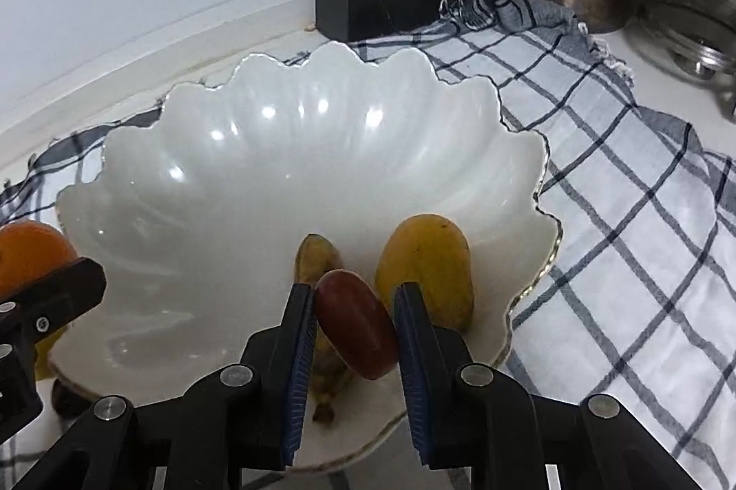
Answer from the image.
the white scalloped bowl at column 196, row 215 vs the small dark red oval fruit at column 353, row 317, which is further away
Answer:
the white scalloped bowl
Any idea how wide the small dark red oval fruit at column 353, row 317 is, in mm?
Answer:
18 mm
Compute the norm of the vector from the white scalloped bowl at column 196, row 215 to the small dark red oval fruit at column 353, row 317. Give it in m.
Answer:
0.211 m
